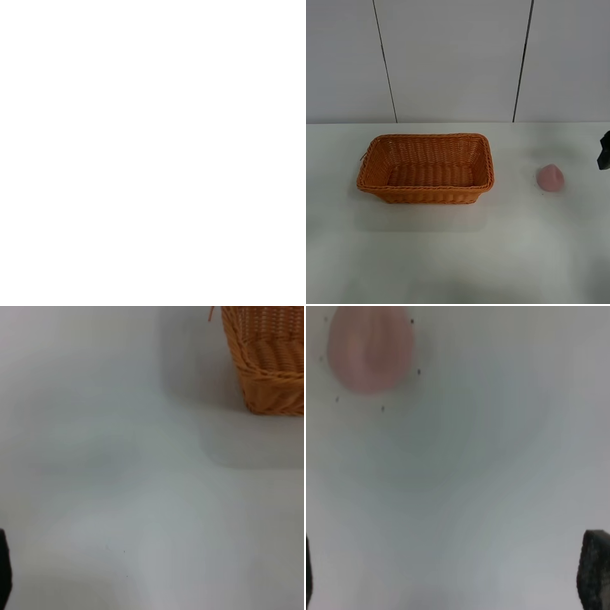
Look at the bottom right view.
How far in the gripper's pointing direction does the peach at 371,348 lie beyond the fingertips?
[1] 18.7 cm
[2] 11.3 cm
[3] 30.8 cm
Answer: 1
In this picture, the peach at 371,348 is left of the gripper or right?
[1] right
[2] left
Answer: 2
